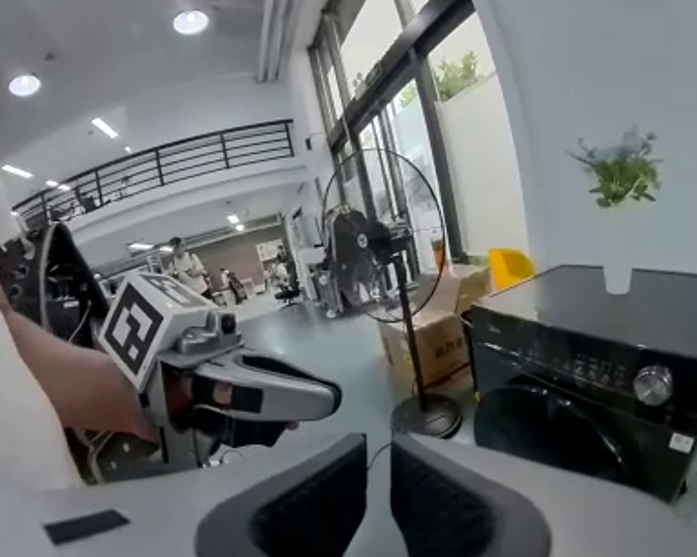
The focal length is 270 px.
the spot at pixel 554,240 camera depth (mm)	1059
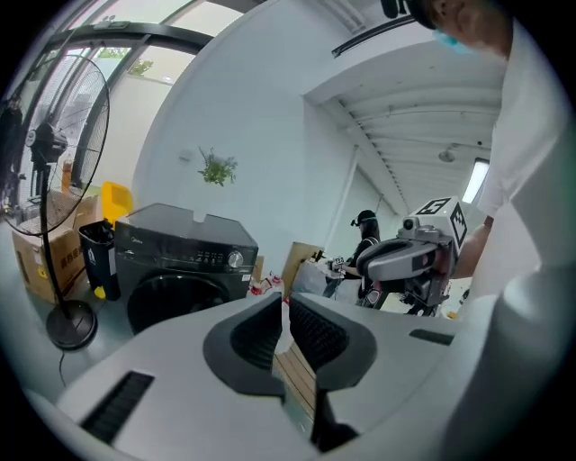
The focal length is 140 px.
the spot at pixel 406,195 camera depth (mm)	3110
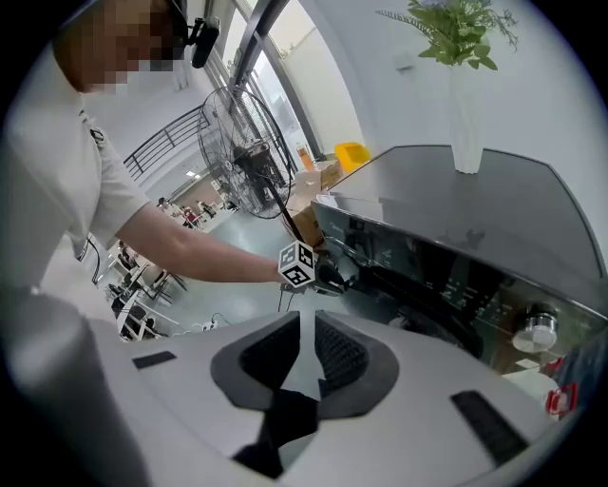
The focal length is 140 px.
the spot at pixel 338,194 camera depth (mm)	333
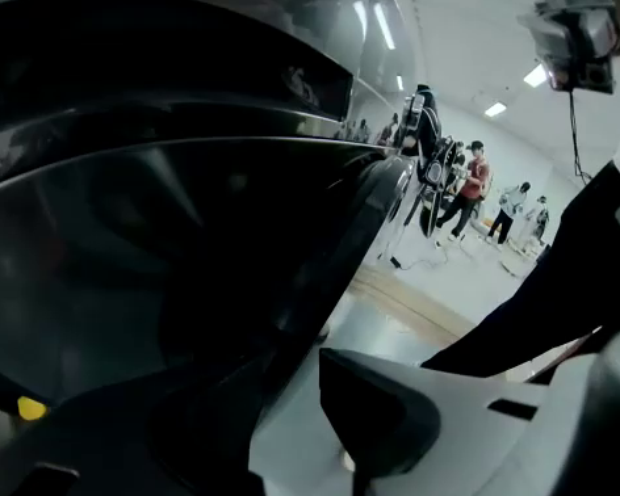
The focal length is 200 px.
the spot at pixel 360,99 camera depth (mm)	118
